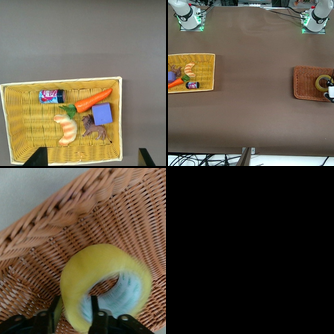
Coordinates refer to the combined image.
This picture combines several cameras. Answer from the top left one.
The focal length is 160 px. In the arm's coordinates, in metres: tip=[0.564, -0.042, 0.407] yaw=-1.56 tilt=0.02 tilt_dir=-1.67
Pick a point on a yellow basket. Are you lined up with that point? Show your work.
Yellow basket: at (60, 81)
Where the gripper would land: (98, 99)
Gap right in the image ≈ -0.118 m
Gap up in the image ≈ 0.067 m
Image right, in the arm's axes = (cos(yaw), sin(yaw)) = (cos(-1.56), sin(-1.56)) = (0.011, -1.000)
Image up, in the arm's axes = (-sin(yaw), cos(yaw)) = (1.000, 0.011)
Move = gap right · image right + gap up · image up = -0.118 · (0.011, -1.000) + 0.067 · (1.000, 0.011) = (0.066, 0.119) m
Target = tip + move = (0.564, -0.042) + (0.066, 0.119) = (0.630, 0.077) m
Length of the move = √(0.066² + 0.119²) = 0.136 m
Lined up (within 0.02 m)? 0.136 ≥ 0.02, so no
